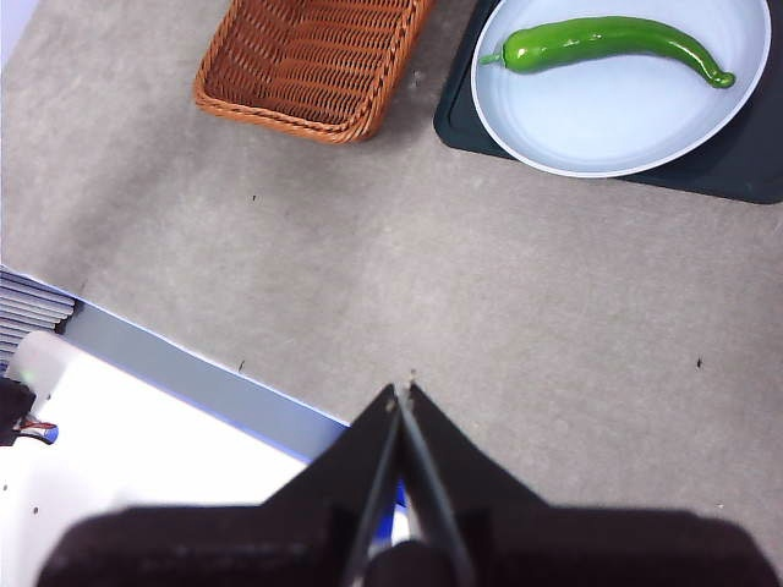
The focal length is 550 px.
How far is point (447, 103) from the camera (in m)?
0.461
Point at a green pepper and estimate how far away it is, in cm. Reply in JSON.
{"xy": [569, 42], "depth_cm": 40.2}
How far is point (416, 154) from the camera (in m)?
0.465
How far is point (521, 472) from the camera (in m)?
0.370
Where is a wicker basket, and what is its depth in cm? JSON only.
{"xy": [302, 67], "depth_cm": 52.1}
